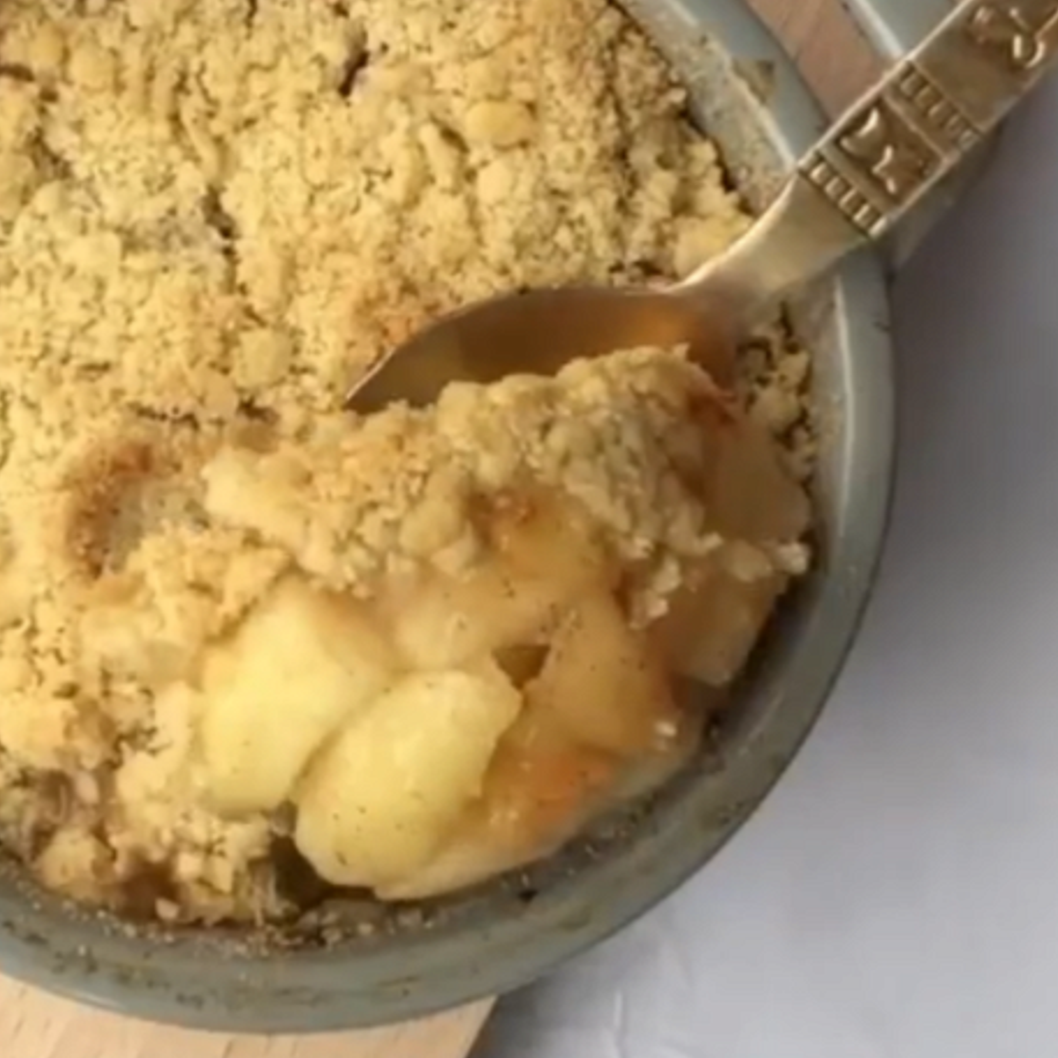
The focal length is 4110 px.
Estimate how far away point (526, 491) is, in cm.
40.3
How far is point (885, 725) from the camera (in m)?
0.493
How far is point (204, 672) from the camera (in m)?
0.408
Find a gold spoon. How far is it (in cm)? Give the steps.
Location: (792, 225)
Endpoints: (355, 406), (1056, 31)
Size in pixels = √((1056 - 355)² + (406 - 31)²) = 795 px
True size ≈ 8.4 cm
Distance from the camera = focal length × true size / size in pixels = 4110 × 8.4 / 795 = 43.4 cm
